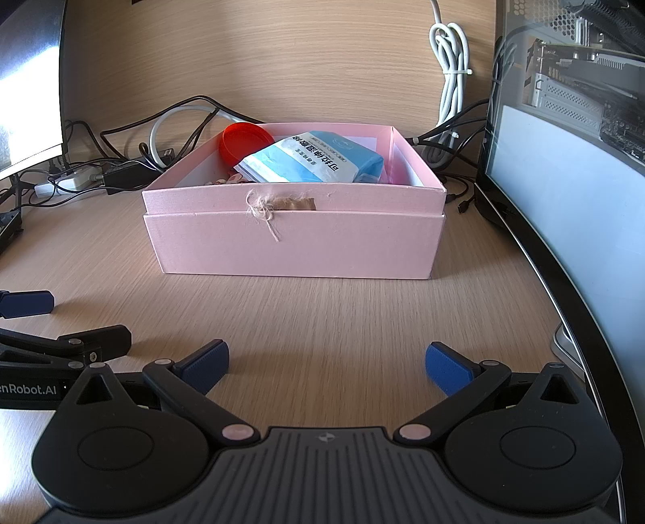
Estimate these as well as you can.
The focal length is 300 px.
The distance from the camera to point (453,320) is 17.4 cm.
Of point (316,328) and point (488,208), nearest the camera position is point (316,328).
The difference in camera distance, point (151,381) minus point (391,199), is -9.9 cm.
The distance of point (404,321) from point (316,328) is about 5.2 cm.
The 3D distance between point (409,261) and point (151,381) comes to 16.5 cm.
